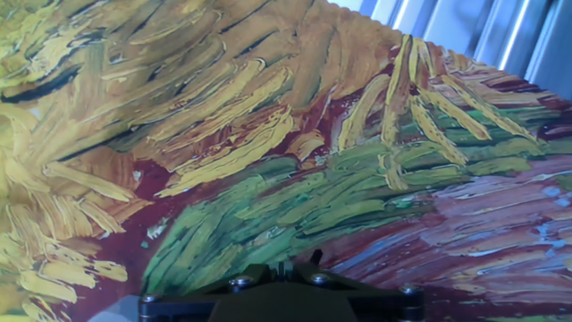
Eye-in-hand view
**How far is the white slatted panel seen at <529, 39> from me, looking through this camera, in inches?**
11.2

